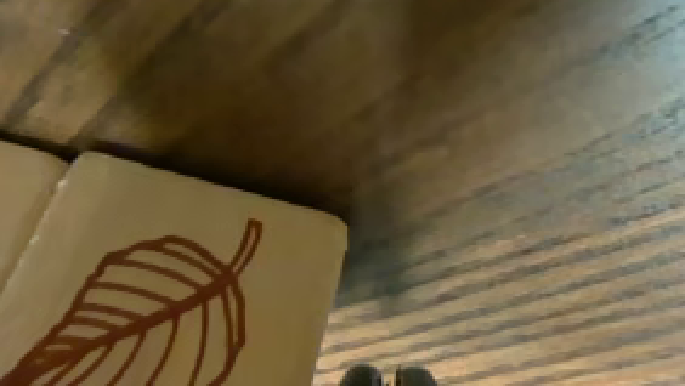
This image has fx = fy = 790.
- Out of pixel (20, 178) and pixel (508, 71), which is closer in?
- Pixel (508, 71)
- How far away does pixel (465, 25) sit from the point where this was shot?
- 2.4 inches
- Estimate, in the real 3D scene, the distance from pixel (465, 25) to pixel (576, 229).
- 1.2 inches
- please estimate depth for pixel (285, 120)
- 3.0 inches
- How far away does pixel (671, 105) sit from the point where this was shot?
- 2.5 inches
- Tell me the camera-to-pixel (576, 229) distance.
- 3.1 inches
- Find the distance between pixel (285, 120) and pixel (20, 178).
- 1.2 inches
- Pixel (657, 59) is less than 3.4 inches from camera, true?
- Yes
